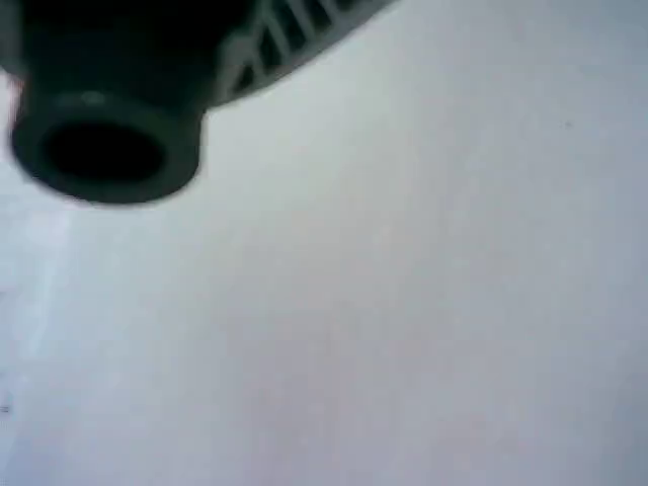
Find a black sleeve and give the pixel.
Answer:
(111, 187)

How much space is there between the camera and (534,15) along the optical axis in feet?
0.81

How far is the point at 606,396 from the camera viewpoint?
0.23 metres

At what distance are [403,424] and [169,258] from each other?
147mm

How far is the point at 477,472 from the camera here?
22.8cm

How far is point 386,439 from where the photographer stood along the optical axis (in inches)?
9.03

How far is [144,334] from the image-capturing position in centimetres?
23.7

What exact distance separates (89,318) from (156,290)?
37 mm

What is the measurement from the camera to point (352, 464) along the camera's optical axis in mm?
228

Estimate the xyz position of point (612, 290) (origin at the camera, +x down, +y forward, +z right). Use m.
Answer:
(0.028, 0.235, 0.149)

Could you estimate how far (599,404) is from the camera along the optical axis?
23.0 centimetres

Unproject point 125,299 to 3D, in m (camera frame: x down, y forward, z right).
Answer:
(0.033, 0.239, -0.100)

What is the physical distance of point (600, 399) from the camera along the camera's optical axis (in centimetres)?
23.1
